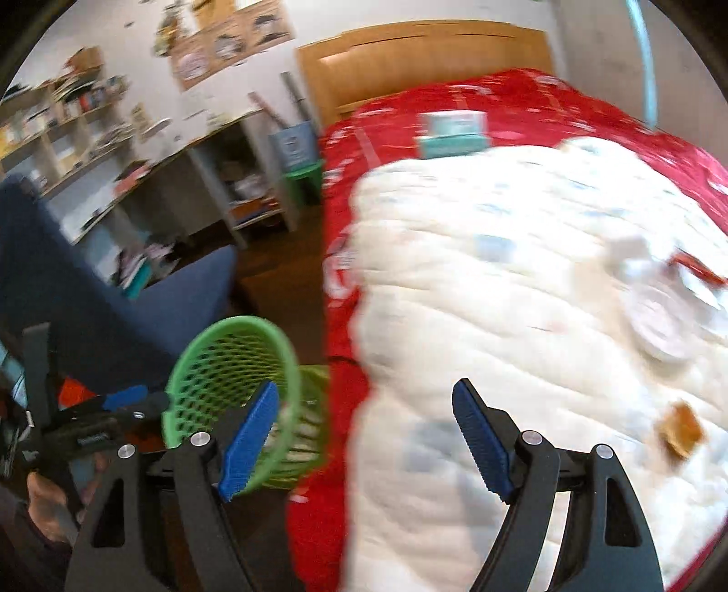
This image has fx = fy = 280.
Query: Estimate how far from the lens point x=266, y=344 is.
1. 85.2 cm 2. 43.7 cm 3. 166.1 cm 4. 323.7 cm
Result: 2.
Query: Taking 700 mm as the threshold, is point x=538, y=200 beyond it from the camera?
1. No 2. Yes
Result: 1.
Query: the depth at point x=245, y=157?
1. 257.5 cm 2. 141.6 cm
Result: 2.
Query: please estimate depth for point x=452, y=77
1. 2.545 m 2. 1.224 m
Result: 2.
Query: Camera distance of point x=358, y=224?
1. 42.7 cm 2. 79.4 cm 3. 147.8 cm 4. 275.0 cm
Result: 1.
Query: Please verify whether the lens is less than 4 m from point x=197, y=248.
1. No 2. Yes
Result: 2.
